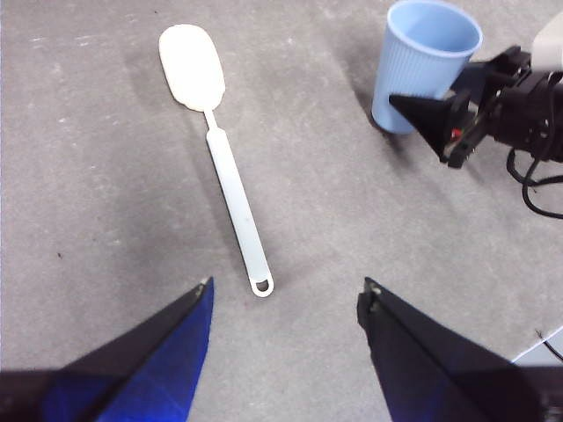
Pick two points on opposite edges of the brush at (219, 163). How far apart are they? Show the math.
True size ≈ 27.5 cm
Endpoints: (180, 24), (257, 296)
Apparent size = √((257 − 180)² + (296 − 24)²) = 283 px
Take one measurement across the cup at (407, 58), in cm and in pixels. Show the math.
True size ≈ 7.6 cm
Endpoints: (383, 41), (448, 89)
Apparent size = √((448 − 383)² + (89 − 41)²) = 81 px
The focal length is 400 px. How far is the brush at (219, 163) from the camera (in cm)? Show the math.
Depth = focal length × true size ÷ apparent size = 400 × 27.5 ÷ 283 = 38.9 cm
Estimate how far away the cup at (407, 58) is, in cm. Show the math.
Depth = focal length × true size ÷ apparent size = 400 × 7.6 ÷ 81 = 37.5 cm
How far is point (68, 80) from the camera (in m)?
0.41
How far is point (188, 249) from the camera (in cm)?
35.6
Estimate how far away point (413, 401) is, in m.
0.09
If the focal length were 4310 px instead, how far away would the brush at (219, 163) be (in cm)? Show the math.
Depth = focal length × true size ÷ apparent size = 4310 × 27.5 ÷ 283 = 418.8 cm
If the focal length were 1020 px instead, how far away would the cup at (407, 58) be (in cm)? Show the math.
Depth = focal length × true size ÷ apparent size = 1020 × 7.6 ÷ 81 = 95.7 cm
